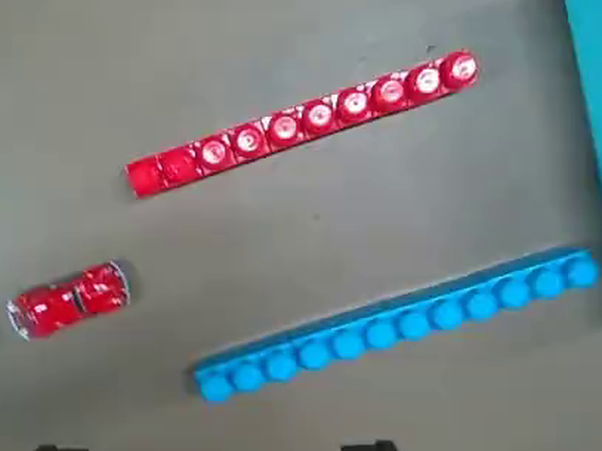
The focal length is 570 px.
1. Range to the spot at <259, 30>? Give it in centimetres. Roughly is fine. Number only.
53
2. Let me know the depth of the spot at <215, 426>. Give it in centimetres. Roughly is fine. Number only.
56
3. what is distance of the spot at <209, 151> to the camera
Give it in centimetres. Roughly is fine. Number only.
49
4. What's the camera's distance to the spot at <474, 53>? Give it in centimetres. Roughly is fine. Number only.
55
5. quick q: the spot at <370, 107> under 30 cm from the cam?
No.
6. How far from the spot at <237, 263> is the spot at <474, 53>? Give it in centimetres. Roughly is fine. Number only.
29
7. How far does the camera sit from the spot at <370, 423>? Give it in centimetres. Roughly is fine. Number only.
58
